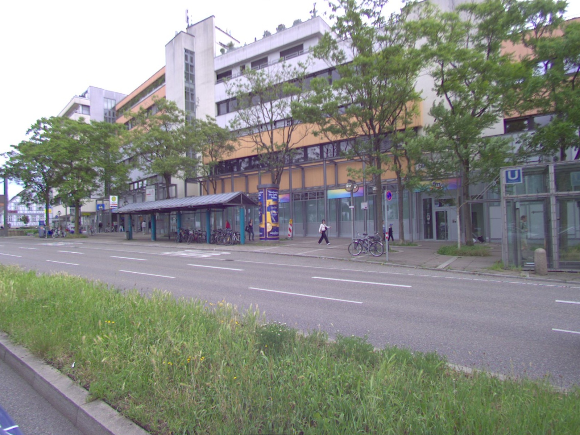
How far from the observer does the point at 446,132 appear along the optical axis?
1786 centimetres

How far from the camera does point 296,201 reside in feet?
113

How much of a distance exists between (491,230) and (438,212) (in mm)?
4929

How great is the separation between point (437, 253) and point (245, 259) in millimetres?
9815

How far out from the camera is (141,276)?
36.3 ft

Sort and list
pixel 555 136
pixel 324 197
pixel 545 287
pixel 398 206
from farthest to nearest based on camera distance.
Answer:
pixel 324 197 > pixel 398 206 > pixel 555 136 > pixel 545 287

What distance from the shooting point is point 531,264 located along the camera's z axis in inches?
576

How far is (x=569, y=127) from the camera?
44.5 ft

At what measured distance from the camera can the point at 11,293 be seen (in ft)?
17.9

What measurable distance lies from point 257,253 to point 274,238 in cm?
428

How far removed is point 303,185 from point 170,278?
937 inches

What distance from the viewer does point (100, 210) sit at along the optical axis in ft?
178

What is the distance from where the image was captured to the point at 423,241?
2821 centimetres

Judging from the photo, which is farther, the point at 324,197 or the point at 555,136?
the point at 324,197

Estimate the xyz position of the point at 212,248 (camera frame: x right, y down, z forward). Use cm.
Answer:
(-530, 203, 2458)

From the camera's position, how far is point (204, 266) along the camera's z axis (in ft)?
46.9

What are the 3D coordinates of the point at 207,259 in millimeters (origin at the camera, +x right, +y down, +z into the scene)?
(-4192, 2084, 18149)

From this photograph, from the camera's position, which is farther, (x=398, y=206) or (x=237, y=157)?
(x=237, y=157)

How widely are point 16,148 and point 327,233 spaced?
34.4 m

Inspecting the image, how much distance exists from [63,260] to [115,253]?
5193 mm

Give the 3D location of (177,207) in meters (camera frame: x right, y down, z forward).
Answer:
(-8.39, -0.71, 26.42)

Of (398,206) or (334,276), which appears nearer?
(334,276)

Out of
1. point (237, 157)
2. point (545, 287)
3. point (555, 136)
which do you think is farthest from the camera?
point (237, 157)
